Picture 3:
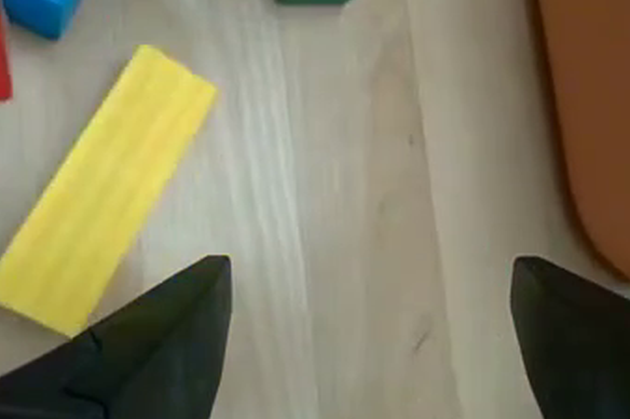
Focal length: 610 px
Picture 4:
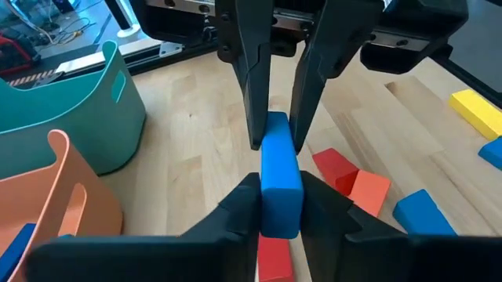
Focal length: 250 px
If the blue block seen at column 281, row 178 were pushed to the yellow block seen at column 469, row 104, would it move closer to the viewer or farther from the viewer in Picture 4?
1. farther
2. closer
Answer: 1
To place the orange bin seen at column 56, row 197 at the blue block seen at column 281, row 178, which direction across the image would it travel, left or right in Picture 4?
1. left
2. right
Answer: 2
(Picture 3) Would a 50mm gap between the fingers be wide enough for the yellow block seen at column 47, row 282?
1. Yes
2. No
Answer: 1
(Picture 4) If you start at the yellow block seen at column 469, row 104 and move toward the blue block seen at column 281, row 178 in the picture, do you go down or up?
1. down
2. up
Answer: 1
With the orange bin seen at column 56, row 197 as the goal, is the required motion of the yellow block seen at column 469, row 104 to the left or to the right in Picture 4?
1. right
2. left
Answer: 2
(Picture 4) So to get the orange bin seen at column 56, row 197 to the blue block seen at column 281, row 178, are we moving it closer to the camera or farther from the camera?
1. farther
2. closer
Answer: 2
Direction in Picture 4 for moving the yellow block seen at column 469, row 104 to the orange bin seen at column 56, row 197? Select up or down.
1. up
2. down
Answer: 2
